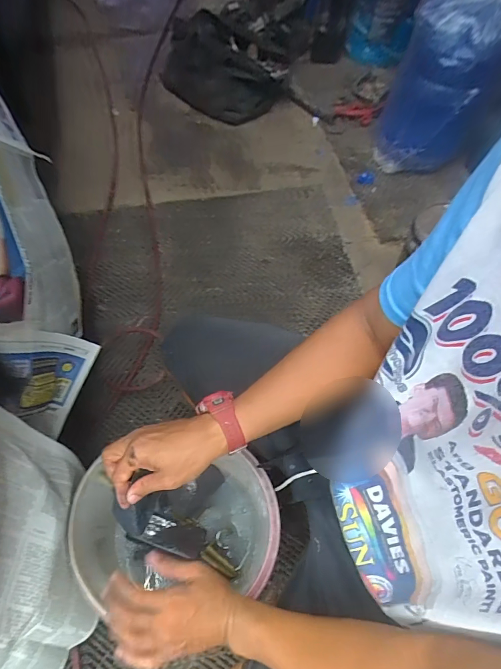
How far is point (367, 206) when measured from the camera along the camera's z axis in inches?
53.51

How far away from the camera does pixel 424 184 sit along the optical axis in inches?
55.16

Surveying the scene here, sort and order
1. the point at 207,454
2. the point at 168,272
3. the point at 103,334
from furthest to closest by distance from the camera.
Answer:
the point at 168,272 > the point at 103,334 > the point at 207,454

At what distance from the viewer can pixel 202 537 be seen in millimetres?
678

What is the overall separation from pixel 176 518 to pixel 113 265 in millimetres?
739

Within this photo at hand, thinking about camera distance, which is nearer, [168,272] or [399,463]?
[399,463]

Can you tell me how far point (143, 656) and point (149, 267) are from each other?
0.969 m

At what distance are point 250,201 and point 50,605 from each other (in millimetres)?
1205

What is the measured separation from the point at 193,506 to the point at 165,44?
1736 mm

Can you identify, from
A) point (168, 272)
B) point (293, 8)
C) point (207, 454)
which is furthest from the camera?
point (293, 8)

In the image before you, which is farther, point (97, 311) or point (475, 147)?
point (475, 147)

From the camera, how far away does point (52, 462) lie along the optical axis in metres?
0.528

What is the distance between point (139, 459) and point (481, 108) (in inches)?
52.86

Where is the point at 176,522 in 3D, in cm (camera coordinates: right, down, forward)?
(-14.3, 35.8, 68.4)

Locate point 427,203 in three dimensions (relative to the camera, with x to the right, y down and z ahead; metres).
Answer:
(0.530, -0.375, 1.353)

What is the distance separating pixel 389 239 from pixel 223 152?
622 mm

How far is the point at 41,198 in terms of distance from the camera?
2.313ft

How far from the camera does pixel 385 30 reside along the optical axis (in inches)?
62.98

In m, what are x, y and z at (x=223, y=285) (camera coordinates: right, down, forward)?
(-0.082, -0.122, 1.139)

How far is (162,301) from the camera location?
1089 mm

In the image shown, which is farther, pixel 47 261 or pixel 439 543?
pixel 47 261

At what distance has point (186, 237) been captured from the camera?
122.3 centimetres

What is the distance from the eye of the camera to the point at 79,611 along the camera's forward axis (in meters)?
0.467
